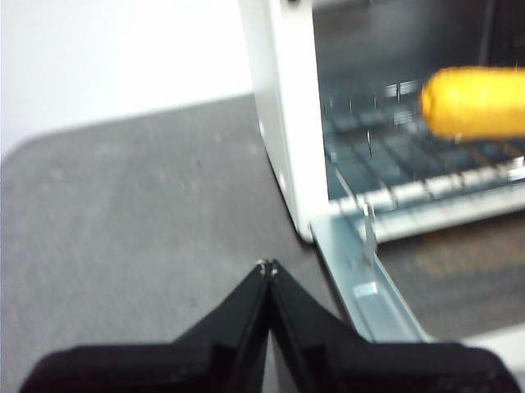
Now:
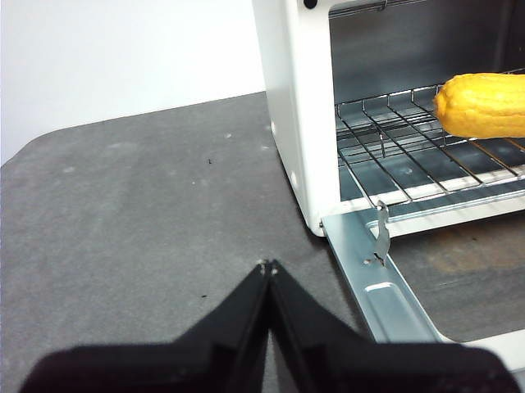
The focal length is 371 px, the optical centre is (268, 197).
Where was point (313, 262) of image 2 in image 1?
[303, 266]
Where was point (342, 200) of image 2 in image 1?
[330, 200]
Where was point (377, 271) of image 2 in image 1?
[365, 274]
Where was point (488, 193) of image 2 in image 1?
[473, 192]
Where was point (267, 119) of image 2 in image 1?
[256, 119]
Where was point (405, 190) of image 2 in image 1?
[391, 189]
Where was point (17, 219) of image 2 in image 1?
[5, 227]
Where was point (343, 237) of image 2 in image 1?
[331, 240]
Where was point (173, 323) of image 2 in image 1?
[163, 330]
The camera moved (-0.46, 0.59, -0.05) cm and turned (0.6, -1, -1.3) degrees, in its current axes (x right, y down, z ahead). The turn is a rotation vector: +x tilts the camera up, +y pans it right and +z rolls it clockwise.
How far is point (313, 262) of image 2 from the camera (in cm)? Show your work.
In image 1: (303, 266)
Lens distortion: small
With the camera's turn undone = (303, 266) rotated by (-0.6, 1, 1.3) degrees = (308, 271)
Parallax in y = 271 - 262 = 9 px, too small to triangulate
Depth ≈ 30.3 cm
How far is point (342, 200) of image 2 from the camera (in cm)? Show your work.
In image 1: (330, 200)
Lens distortion: small
With the camera's turn undone = (330, 200) rotated by (-0.6, 1, 1.3) degrees = (337, 205)
Parallax in x = 337 - 342 = -5 px, too small to triangulate
Depth ≈ 29.0 cm
